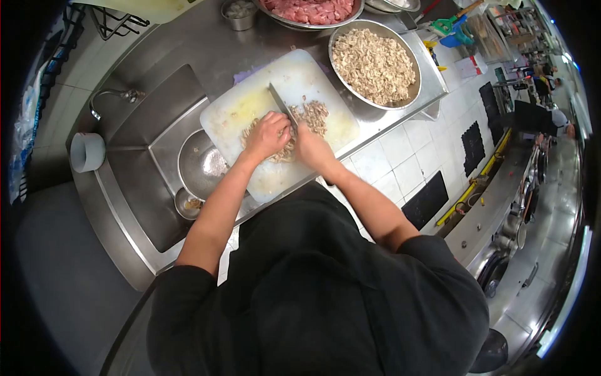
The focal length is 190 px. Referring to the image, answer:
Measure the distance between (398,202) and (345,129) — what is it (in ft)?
4.32

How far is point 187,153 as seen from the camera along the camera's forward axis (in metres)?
0.76

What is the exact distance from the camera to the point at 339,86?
1.859 feet

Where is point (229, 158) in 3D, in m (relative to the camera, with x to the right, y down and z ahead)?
(-0.212, -0.067, 0.522)

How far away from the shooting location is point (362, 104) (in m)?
0.59

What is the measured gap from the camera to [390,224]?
0.36 m

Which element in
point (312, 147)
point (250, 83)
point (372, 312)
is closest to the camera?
point (372, 312)

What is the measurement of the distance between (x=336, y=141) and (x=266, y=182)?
0.24 metres

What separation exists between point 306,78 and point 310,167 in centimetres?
28.3

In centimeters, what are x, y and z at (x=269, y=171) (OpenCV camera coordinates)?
(-9.9, -2.9, 55.0)

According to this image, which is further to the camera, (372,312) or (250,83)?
(250,83)

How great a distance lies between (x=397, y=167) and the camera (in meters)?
1.52

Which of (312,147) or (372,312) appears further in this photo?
(312,147)

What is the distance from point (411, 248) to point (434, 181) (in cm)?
178.8

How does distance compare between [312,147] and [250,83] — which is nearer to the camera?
[312,147]

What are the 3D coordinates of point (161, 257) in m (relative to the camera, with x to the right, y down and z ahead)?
(-0.552, 0.295, 0.555)

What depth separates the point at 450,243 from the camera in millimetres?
1113

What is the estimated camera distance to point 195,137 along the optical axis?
0.76 meters

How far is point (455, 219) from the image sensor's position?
179.5 cm

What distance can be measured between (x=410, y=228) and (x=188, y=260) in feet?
1.40

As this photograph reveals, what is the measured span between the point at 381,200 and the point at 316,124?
28.3 cm

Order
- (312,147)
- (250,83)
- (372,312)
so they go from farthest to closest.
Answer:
(250,83), (312,147), (372,312)

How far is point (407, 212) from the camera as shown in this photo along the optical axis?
1.61 m
